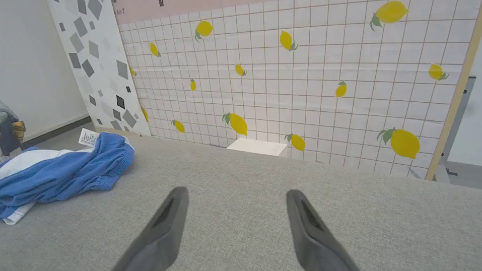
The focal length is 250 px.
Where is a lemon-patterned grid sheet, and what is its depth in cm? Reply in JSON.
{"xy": [325, 68], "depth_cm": 75.4}
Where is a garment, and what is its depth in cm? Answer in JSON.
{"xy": [45, 176], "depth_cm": 34.9}
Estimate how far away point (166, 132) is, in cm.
128.1
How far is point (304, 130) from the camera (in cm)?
89.0
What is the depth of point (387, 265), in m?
0.225
